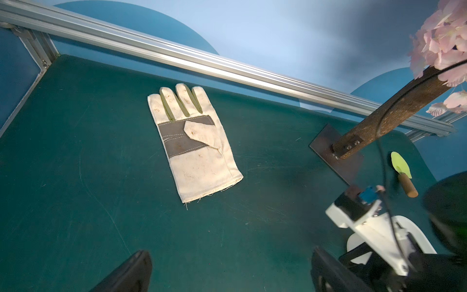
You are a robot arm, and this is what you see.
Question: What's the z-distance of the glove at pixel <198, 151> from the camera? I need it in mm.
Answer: approx. 323 millimetres

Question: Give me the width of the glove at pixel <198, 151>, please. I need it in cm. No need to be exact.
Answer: approx. 13 centimetres

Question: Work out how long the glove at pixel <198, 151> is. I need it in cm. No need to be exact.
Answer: approx. 22 centimetres

